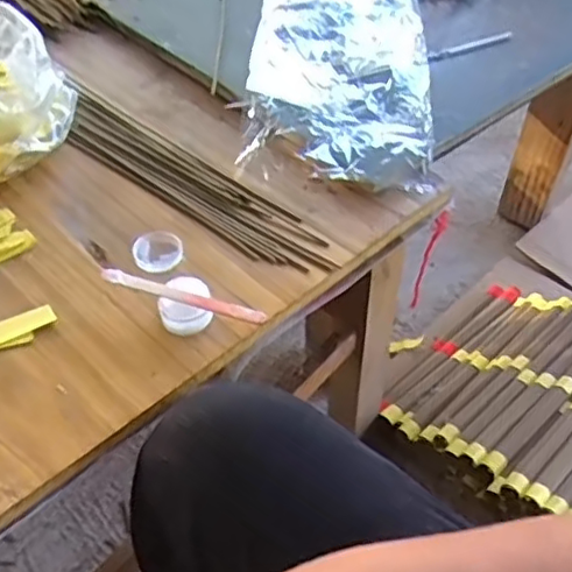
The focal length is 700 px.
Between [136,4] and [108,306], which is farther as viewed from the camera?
[136,4]

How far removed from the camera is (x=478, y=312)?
103.7cm

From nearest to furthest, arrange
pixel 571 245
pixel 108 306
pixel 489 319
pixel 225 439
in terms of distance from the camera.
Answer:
pixel 225 439 → pixel 108 306 → pixel 489 319 → pixel 571 245

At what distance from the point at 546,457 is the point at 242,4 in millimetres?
613

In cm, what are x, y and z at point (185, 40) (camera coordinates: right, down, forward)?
(-10.6, -26.0, 75.6)

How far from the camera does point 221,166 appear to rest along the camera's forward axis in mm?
629

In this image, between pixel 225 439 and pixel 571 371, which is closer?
pixel 225 439

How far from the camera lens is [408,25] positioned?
0.75m

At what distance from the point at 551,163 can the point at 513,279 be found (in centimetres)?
19.5

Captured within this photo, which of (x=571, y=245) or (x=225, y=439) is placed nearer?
(x=225, y=439)

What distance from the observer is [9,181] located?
0.61 metres

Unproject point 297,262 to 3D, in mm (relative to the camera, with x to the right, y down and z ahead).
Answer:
(9, -18, 551)

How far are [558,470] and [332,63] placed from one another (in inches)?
19.53

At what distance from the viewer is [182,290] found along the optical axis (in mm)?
496

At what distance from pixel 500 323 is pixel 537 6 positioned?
1.361ft

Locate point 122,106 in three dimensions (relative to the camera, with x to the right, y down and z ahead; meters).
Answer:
(-0.157, -0.173, 0.690)

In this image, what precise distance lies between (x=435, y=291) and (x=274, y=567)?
2.542ft

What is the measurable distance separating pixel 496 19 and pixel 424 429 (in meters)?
0.48

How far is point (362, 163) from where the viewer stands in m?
0.60

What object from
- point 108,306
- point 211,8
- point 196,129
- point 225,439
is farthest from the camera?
point 211,8

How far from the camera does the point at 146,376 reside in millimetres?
481

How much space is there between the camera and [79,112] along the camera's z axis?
67.4 cm

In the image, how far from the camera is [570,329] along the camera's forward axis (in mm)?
884
